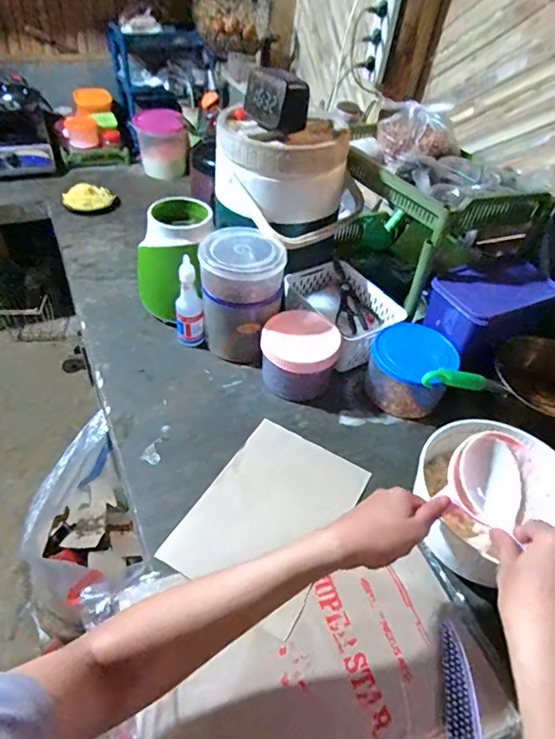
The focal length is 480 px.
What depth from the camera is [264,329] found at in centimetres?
76.9

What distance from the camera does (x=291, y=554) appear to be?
439 mm

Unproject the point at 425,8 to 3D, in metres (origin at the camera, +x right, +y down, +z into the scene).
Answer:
(0.324, -0.793, 1.044)

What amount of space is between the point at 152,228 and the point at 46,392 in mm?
1383

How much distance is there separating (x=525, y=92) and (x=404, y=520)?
89.7 centimetres

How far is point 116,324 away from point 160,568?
46.8cm

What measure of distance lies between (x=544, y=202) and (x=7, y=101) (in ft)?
6.583

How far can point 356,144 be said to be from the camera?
3.118 ft

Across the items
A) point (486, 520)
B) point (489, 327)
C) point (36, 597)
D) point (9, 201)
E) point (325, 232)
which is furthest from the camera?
point (9, 201)

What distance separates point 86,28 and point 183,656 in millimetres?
2386

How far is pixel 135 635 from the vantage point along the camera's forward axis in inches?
15.88

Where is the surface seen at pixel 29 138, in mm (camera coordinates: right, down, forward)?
(-998, -932, 1918)

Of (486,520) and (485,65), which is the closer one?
(486,520)

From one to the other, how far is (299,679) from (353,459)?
302 millimetres

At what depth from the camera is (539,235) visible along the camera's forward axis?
839 millimetres

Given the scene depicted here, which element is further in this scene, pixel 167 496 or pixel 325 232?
pixel 325 232

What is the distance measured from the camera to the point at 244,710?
1.643 feet

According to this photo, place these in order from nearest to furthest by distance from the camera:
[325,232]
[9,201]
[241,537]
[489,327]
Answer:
[241,537], [489,327], [325,232], [9,201]

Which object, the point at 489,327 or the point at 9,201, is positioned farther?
the point at 9,201

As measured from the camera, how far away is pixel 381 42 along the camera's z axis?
1053 millimetres

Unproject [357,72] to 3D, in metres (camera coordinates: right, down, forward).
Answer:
(0.188, -0.698, 1.119)

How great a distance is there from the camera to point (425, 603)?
0.587m

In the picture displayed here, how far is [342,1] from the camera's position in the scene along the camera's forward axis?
1369 millimetres
